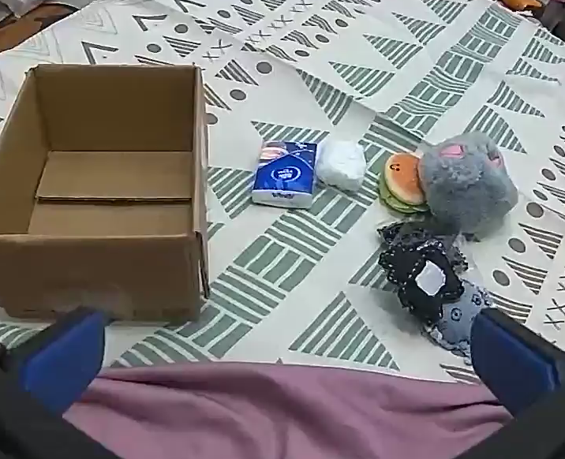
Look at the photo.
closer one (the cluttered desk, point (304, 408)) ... Not in this picture.
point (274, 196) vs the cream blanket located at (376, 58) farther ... The cream blanket located at (376, 58).
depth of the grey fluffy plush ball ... 18.3 in.
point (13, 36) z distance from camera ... 52.4 in.
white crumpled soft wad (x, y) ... (344, 165)
